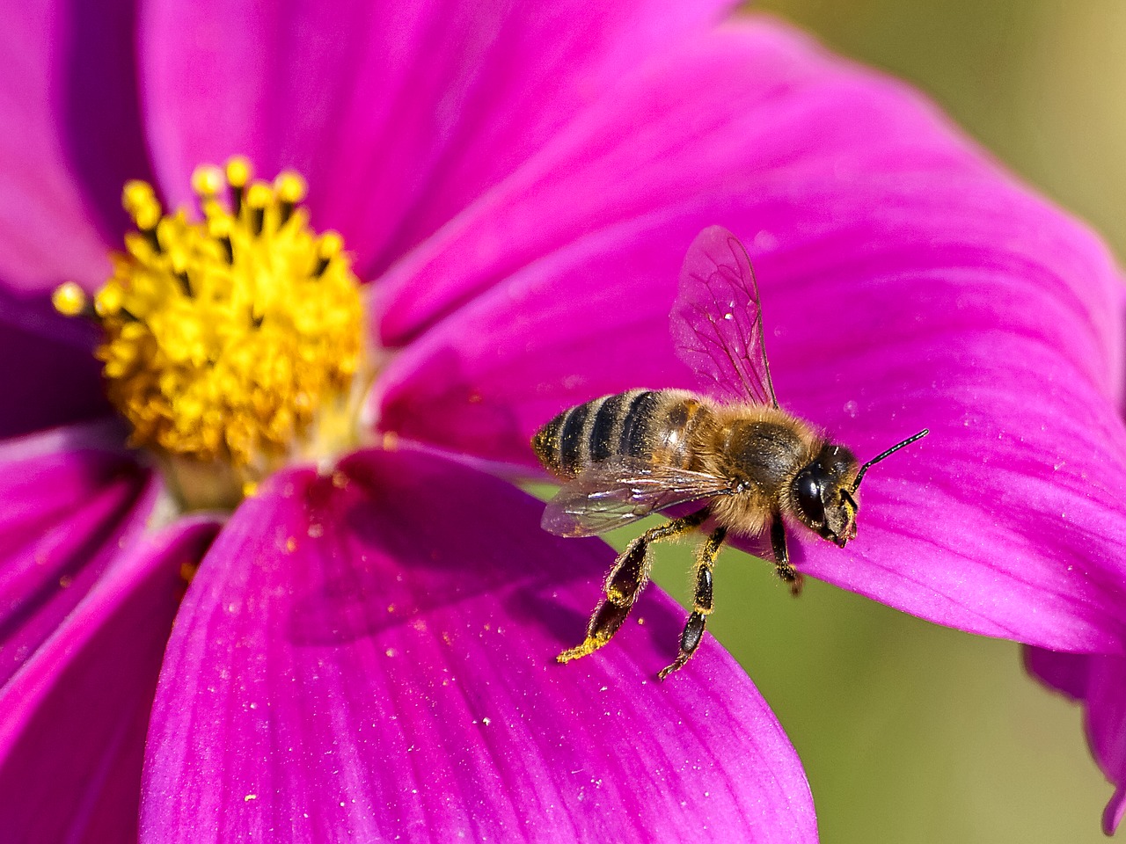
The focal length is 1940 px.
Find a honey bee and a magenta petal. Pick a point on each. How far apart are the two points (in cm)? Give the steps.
Honey bee: pixel (700, 453), depth ≈ 7.5 cm
Magenta petal: pixel (671, 160), depth ≈ 8.6 cm
Offset across the image ≈ 1.3 cm
Depth offset = 8.6 - 7.5 = 1.1 cm
Straight-line distance = √(offset across the image² + depth offset²) = √(1.3² + 1.1²) = 1.7 cm
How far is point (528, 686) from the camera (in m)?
0.068
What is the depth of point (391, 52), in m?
0.086
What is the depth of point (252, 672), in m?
0.068
